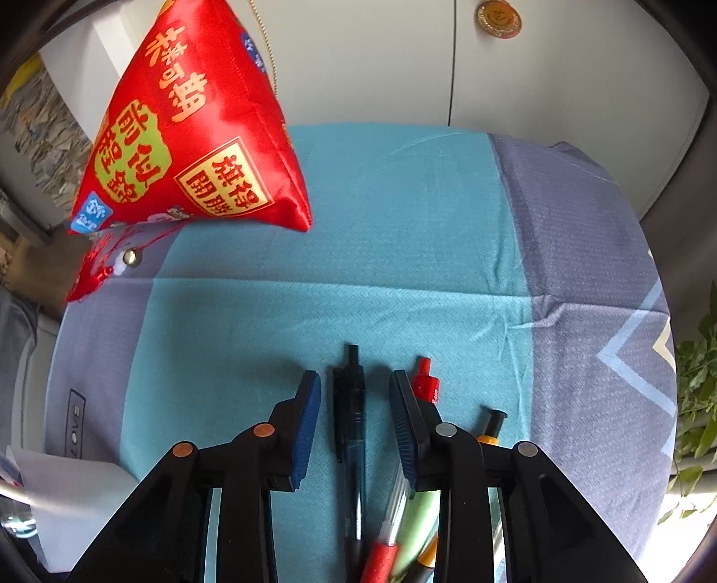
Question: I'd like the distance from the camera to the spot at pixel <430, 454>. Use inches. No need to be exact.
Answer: Approximately 3 inches.

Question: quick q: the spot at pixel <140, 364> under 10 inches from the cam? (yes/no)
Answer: Yes

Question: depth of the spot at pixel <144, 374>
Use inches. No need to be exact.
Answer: It's about 6 inches away.

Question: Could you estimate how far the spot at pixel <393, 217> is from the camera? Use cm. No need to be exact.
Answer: 17 centimetres or so.

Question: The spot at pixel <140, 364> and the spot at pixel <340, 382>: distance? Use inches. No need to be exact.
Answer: I get 6 inches.

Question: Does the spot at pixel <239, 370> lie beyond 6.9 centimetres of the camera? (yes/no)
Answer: Yes

